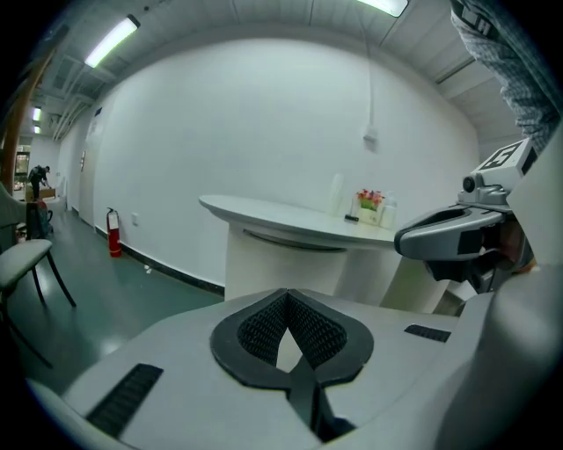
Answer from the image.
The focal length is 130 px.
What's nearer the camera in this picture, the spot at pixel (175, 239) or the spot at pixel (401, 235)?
the spot at pixel (401, 235)
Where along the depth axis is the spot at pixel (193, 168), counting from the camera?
73.8 centimeters
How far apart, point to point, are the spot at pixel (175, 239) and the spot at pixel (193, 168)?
53.7 centimeters
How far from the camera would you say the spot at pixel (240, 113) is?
67.1 centimeters
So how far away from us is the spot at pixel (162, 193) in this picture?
76.9 centimeters
